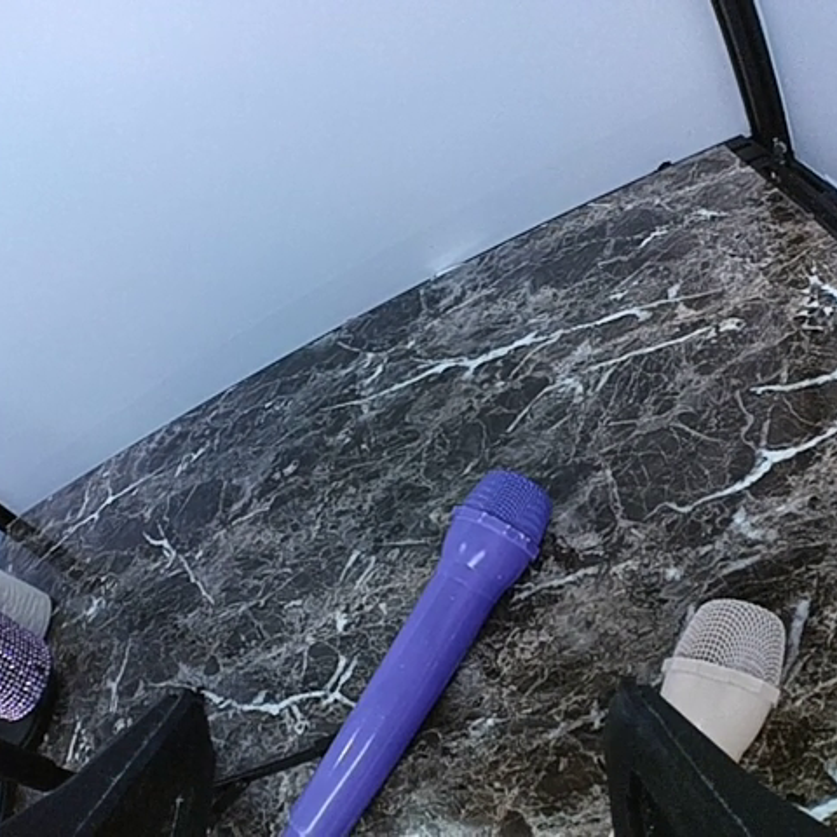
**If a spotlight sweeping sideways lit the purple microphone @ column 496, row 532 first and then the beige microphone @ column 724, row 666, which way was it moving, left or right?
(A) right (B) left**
(A) right

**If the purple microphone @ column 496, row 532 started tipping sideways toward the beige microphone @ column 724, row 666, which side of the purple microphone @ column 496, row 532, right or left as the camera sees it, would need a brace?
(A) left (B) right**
(B) right

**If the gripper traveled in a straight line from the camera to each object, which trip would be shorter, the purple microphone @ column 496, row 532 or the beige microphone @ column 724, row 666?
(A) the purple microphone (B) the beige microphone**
(B) the beige microphone

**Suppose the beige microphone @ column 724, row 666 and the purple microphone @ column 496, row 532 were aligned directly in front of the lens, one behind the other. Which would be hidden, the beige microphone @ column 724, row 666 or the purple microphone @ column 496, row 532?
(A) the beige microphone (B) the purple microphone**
(B) the purple microphone

